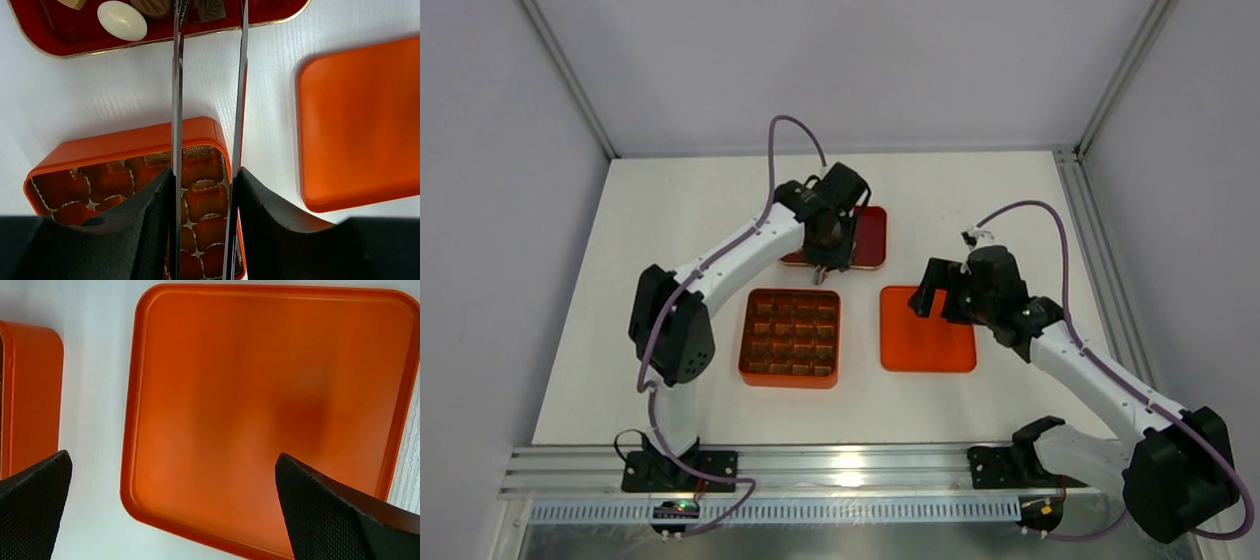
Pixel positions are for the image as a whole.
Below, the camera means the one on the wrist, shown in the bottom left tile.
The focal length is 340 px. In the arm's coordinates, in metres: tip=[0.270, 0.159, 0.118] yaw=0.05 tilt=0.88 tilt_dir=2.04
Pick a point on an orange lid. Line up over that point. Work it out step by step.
Orange lid: at (273, 412)
Going straight down, the gripper lands at: (237, 434)
Error right in the image ~ 0.024 m
Error up in the image ~ 0.017 m
Image right, in the arm's axes = (cos(yaw), sin(yaw)) = (cos(0.05), sin(0.05)) = (0.999, 0.050)
Image up, in the arm's axes = (-sin(yaw), cos(yaw)) = (-0.050, 0.999)
Move = error right * image right + error up * image up = 0.024 * (0.999, 0.050) + 0.017 * (-0.050, 0.999) = (0.023, 0.018) m
New position = tip + move = (0.270, 0.159) + (0.023, 0.018) = (0.293, 0.177) m
Length of the move = sqrt(0.023**2 + 0.018**2) = 0.029 m
Lined up before moving (within 0.02 m)? 0.029 >= 0.02, so no
